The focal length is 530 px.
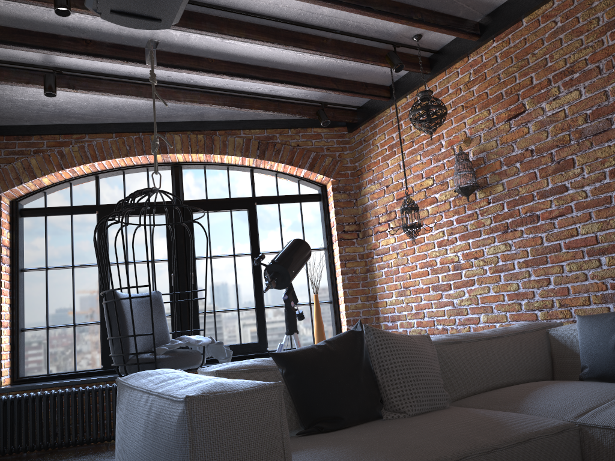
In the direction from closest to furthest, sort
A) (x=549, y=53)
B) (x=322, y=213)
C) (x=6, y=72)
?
(x=549, y=53) < (x=6, y=72) < (x=322, y=213)

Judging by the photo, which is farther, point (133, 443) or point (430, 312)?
point (430, 312)

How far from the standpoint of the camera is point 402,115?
449 cm

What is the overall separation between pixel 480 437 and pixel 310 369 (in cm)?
64

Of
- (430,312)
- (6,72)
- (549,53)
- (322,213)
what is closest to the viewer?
(549,53)

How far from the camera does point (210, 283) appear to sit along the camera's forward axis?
138ft

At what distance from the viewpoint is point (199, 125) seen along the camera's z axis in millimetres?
4921

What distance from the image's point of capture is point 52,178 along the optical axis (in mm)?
4715

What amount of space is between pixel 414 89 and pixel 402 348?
2.74 metres

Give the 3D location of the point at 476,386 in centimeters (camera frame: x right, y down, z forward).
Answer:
(81, 73, 254)

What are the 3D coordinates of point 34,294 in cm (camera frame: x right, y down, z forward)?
(-1954, 433, 3813)

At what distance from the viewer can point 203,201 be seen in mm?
5110

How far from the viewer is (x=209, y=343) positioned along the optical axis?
3.37m

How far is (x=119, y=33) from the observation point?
341 centimetres

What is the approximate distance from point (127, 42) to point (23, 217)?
7.20 ft

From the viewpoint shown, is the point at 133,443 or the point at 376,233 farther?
the point at 376,233

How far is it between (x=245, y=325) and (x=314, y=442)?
40820 millimetres

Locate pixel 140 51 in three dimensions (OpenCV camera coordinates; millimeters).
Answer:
(-1126, -1230, 3584)

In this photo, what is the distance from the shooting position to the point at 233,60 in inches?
153

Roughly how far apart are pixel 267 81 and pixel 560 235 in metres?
2.31

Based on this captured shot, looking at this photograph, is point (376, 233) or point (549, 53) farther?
point (376, 233)

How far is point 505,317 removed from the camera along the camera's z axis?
11.6 ft

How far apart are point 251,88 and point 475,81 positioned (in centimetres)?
176
